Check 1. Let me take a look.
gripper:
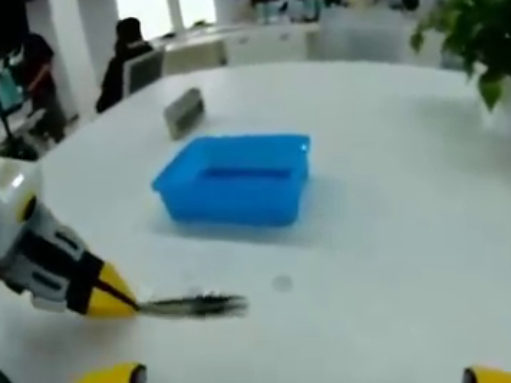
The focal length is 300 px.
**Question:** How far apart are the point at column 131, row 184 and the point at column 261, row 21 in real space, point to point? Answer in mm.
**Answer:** 4731 millimeters

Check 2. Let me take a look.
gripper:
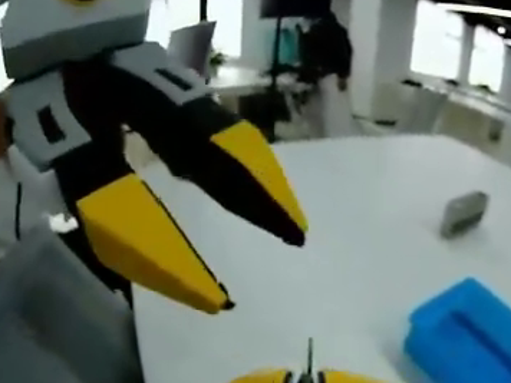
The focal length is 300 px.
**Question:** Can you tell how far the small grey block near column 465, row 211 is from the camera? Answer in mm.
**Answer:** 429 millimeters

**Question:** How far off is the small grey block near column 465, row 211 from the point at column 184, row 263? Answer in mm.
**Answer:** 515 millimeters

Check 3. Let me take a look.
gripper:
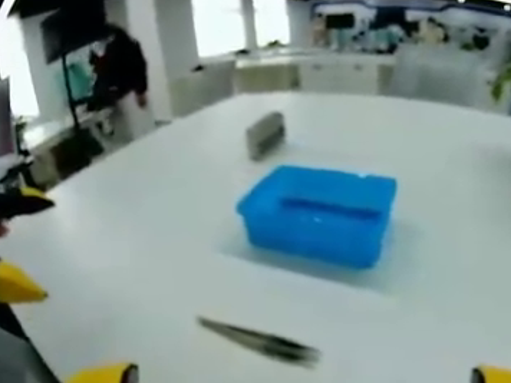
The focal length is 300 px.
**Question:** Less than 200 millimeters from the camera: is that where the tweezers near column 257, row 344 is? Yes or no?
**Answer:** no

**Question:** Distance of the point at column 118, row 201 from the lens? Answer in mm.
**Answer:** 552 millimeters

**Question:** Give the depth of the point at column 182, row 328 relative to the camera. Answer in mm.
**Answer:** 274 millimeters

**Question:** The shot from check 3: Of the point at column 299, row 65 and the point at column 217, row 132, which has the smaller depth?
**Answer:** the point at column 217, row 132

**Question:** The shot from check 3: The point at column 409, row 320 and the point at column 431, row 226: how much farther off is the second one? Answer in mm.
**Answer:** 110 millimeters

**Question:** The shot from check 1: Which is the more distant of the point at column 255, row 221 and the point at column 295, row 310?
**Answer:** the point at column 255, row 221

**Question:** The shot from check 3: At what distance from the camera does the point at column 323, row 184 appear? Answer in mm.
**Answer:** 405 millimeters

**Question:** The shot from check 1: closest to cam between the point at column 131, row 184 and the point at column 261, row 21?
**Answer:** the point at column 131, row 184

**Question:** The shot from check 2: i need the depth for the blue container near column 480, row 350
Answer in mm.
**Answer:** 246 millimeters

